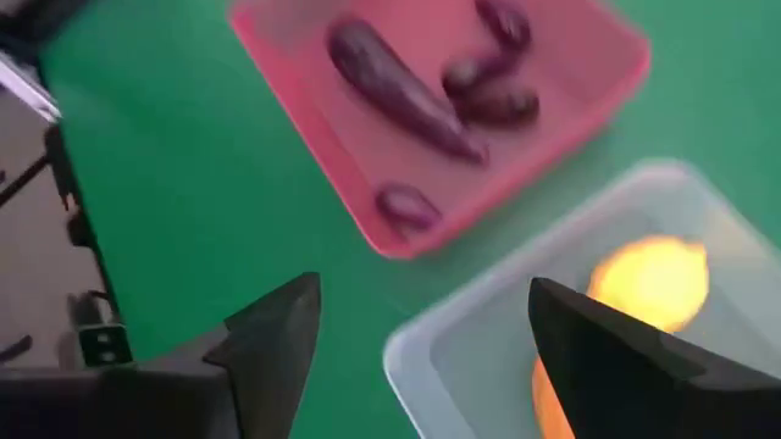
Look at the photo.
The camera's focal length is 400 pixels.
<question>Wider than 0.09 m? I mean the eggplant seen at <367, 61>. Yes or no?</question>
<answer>no</answer>
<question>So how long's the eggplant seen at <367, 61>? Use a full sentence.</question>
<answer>End to end, the eggplant seen at <367, 61> spans about 0.148 m.</answer>
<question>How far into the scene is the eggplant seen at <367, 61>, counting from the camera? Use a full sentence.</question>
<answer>The distance between the lens and the eggplant seen at <367, 61> is 0.295 m.</answer>
